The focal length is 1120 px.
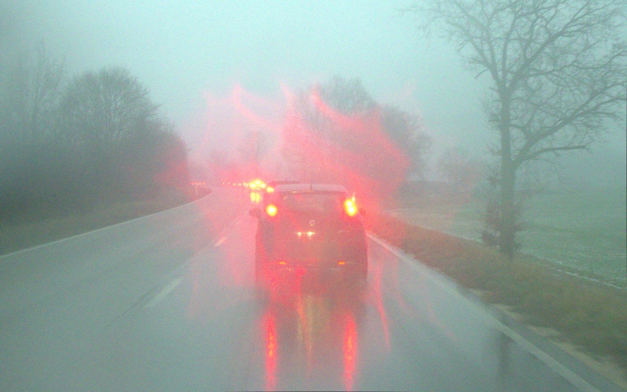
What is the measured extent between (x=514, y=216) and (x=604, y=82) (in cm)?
490

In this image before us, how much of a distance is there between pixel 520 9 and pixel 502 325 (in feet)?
66.0

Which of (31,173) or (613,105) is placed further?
(31,173)

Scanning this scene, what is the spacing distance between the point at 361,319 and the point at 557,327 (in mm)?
4351

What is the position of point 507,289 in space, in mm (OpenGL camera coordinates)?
(2707, -1337, -15415)

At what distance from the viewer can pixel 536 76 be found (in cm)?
3044

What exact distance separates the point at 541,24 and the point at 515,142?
11.3ft

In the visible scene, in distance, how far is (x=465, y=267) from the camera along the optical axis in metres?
18.2

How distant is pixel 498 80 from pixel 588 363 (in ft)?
73.8

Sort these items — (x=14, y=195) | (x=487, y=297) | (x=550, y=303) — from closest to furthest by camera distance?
(x=550, y=303), (x=487, y=297), (x=14, y=195)

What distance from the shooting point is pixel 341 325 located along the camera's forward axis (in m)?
15.5

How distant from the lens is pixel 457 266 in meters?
18.4

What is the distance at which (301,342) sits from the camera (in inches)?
604

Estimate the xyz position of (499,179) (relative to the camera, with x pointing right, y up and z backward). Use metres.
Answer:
(5.48, 0.35, -32.59)

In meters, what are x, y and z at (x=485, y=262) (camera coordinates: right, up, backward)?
(3.05, -1.23, -19.61)

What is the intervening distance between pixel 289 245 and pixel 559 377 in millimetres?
7130

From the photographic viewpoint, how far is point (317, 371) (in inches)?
604

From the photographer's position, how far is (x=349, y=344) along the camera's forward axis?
50.9 feet

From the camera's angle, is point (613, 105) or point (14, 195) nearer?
point (613, 105)

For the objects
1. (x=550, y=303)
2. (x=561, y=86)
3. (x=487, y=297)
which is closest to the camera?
(x=550, y=303)

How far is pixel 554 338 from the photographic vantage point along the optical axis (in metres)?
11.0

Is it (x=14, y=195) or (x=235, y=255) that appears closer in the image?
(x=235, y=255)

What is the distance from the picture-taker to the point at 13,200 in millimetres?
40321
